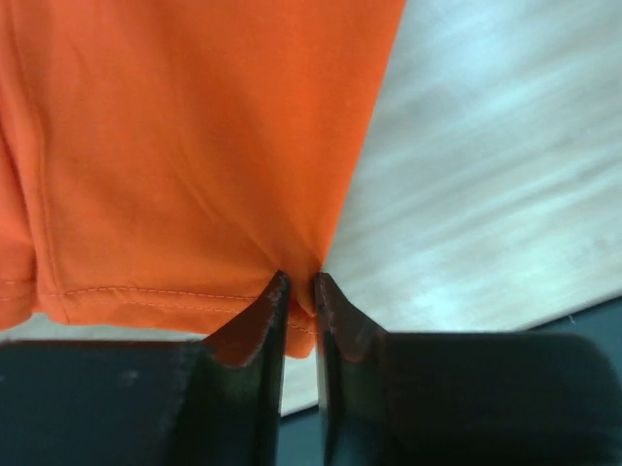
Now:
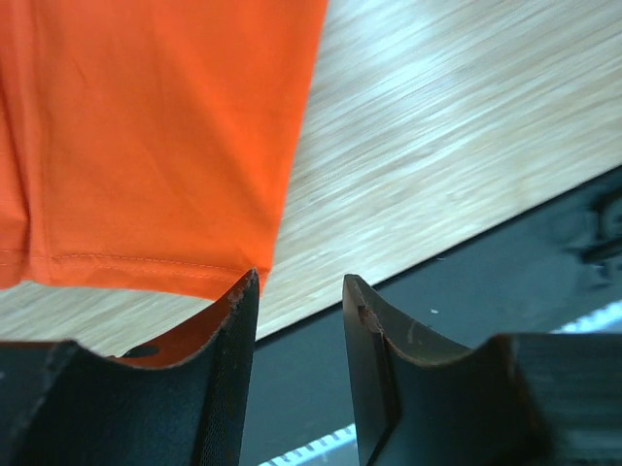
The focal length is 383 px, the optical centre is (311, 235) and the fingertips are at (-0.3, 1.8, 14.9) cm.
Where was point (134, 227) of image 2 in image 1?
[161, 252]
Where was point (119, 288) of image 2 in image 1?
[149, 328]
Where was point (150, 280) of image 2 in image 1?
[185, 317]
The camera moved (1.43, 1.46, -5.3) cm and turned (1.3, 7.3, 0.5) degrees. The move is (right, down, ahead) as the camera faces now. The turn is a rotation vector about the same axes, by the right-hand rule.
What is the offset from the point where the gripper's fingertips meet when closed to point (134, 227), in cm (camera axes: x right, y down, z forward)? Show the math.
Match in image 1: (161, 252)
Lens distortion: small
With the camera's turn undone = (161, 252) rotated by (-1.3, -7.3, -0.5) degrees = (101, 264)
Shift in y = 264 - 227 = 37 px
Pixels from centre = 264 - 235 = 29 px
Depth = (focal length × move down - pixels from centre × move ahead) / shift = (383 × 1.46 - 29 × (-5.3)) / 37 = (559.18 - (-153.7)) / 37 = 712.88 / 37 = 19.3 cm
Right of the camera = (x - centre x) × depth / focal length = (134 - 311) × 19.3 / 383 = -8.9 cm
Down from the camera = (y - centre y) × depth / focal length = (227 - 235) × 19.3 / 383 = -0.4 cm
From the fingertips = (right, down, depth) - fingertips = (-8.9, -0.4, 19.3) - (-0.3, 1.8, 14.9) = (-8.6, -2.2, 4.4) cm
Between the fingers? no
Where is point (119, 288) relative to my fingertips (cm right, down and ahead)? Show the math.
Match in image 1: (149, 328)
Lens distortion: small
With the camera's turn undone = (149, 328) rotated by (-1.3, -7.3, -0.5) degrees = (88, 345)
Shift in y = 345 - 288 = 57 px
Pixels from centre = 345 - 235 = 110 px
Depth = (focal length × move down - pixels from centre × move ahead) / shift = (383 × 1.46 - 110 × (-5.3)) / 57 = (559.18 - (-583)) / 57 = 1142.18 / 57 = 20.0 cm
Right of the camera ≈ -10.2 cm
Down from the camera ≈ 2.8 cm
From the fingertips = (right, down, depth) - fingertips = (-10.2, 2.8, 20.0) - (-0.3, 1.8, 14.9) = (-9.9, 1.0, 5.1) cm
Between the fingers? no
